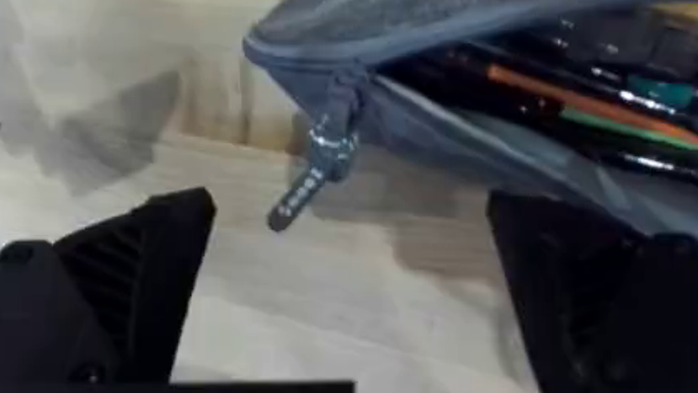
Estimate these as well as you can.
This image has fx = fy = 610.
Operator: Taking depth into account, what's the distance between point x=60, y=370 and the pouch at pixel x=538, y=70? I need it in inches.
Robot: approx. 7.3 inches
Operator: Is the pouch at pixel x=538, y=70 further away from the camera than point x=37, y=338?
Robot: yes
Operator: Estimate depth: point x=680, y=102. I need it in inches.
Robot: approx. 8.5 inches
Operator: How far away from the viewer does point x=355, y=337 sit? I need it in inches.
Robot: approx. 13.0 inches
Operator: Let me know the depth of point x=192, y=372. I need it in inches.
Robot: approx. 14.5 inches
Operator: Find the depth of point x=60, y=370. I need it in inches.
Robot: approx. 4.4 inches
Operator: Tell me how far into the scene point x=660, y=285 sits, measured from the camera. I need it in inches.
Robot: approx. 5.0 inches
Operator: How far off is point x=648, y=343 from whoever took this picture? I need it in inches.
Robot: approx. 4.4 inches
